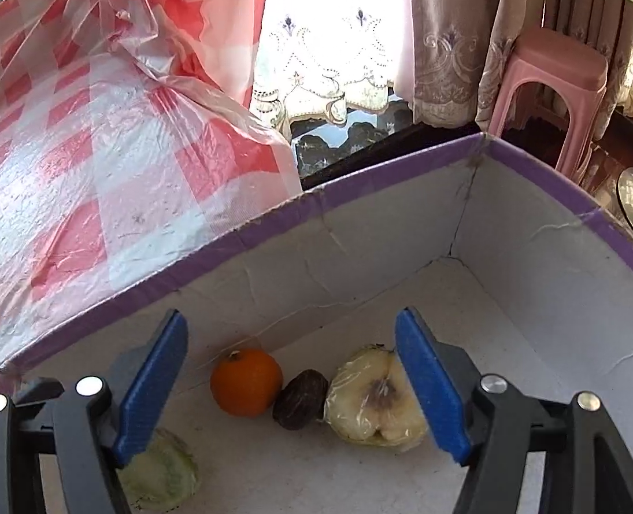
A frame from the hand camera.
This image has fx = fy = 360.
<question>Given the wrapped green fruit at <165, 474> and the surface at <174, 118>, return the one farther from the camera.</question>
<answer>surface at <174, 118></answer>
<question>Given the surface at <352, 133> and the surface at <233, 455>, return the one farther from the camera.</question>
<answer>surface at <352, 133></answer>
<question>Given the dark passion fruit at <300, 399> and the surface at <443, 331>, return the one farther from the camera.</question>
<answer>surface at <443, 331></answer>
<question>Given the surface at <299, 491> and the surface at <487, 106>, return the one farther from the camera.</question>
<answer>surface at <487, 106></answer>
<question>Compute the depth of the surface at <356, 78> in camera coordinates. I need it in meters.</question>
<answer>0.975</answer>
